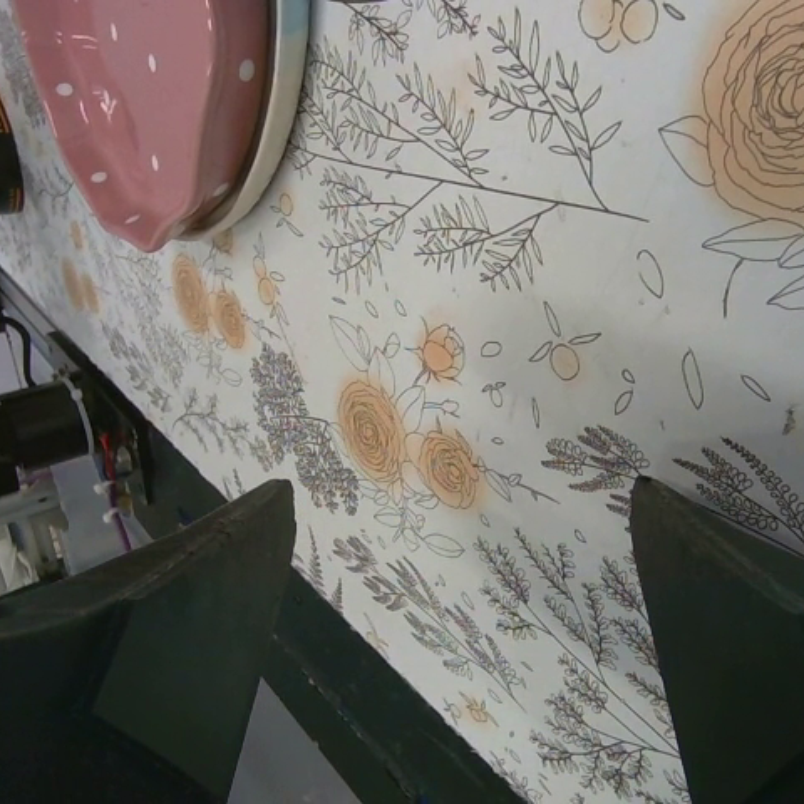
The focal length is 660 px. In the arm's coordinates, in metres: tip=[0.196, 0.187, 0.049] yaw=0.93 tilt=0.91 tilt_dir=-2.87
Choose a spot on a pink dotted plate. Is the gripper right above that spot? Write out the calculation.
Pink dotted plate: pixel (149, 84)
Where the gripper would land: (567, 445)
Offset right in the picture ≈ -0.188 m
Offset up in the picture ≈ 0.098 m
Picture right, in the arm's axes = (cos(yaw), sin(yaw)) = (cos(0.93), sin(0.93)) = (0.598, 0.802)
Picture up, in the arm's axes = (-sin(yaw), cos(yaw)) = (-0.802, 0.598)
Move = offset right · picture right + offset up · picture up = -0.188 · (0.598, 0.802) + 0.098 · (-0.802, 0.598) = (-0.191, -0.092) m
Goal = tip + move = (0.196, 0.187) + (-0.191, -0.092) = (0.005, 0.095) m
Length of the move = √((-0.191)² + (-0.092)²) = 0.212 m
Lined up (within 0.02 m)? 0.212 ≥ 0.02, so no
